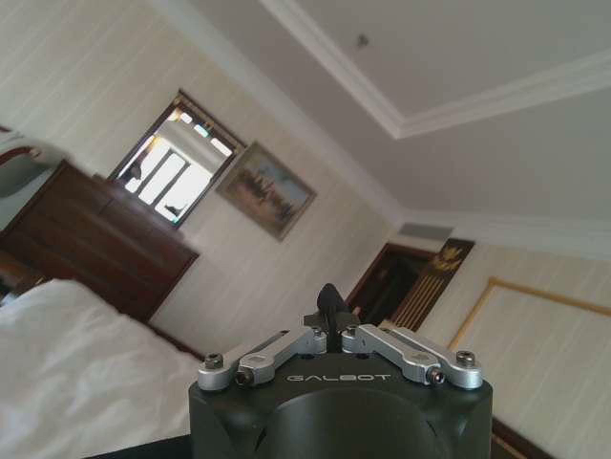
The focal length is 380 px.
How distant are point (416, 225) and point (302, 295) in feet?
4.39

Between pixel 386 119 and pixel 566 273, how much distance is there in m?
1.56

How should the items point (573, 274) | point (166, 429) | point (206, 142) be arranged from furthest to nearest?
point (206, 142) → point (573, 274) → point (166, 429)

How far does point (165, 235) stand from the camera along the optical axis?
9.318ft

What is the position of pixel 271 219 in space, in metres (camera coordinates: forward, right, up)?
(3.564, -0.329, 0.143)

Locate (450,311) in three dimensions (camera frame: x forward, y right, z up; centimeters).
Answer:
(270.8, 103.6, -55.2)

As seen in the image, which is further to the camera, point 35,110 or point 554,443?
point 35,110

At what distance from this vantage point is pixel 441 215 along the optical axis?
3.46 meters

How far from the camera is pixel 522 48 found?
1.72 meters

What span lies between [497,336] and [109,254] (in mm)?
2672

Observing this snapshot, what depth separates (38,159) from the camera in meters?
2.31

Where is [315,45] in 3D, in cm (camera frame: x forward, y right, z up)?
(256.5, 6.2, 129.3)

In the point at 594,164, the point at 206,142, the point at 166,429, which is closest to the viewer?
the point at 166,429

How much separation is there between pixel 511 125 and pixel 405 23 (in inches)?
31.25

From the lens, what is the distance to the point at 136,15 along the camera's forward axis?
3.01 metres

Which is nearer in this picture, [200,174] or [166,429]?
[166,429]

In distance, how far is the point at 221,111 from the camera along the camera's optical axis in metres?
3.32

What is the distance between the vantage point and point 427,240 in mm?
3455

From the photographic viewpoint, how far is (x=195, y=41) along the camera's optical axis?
125.34 inches

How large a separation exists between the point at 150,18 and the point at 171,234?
5.873 ft

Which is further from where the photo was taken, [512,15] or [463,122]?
[463,122]

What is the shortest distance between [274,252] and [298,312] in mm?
649

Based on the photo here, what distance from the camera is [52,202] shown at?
2560 millimetres
